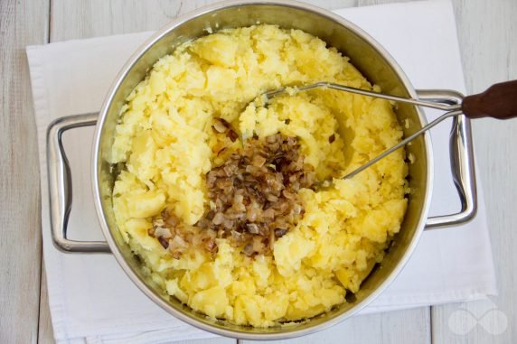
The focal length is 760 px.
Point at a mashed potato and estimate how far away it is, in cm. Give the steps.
Pixel: (189, 155)
Opposite edges: (173, 55), (346, 291)
Size in pixels = √((346 - 173)² + (291 - 55)²) = 293 px
Physical size ≈ 21.0 cm
Depth = focal length × physical size / size in pixels = 760 × 21.0 / 293 = 54.5 cm
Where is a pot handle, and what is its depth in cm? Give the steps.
Pixel: (65, 185)
Opposite edges: (60, 118), (70, 250)
Size in pixels = √((70 - 60)² + (250 - 118)²) = 132 px
Physical size ≈ 9.1 cm
Depth = focal length × physical size / size in pixels = 760 × 9.1 / 132 = 52.4 cm
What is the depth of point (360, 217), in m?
0.54
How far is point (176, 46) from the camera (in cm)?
55.1
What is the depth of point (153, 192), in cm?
54.1
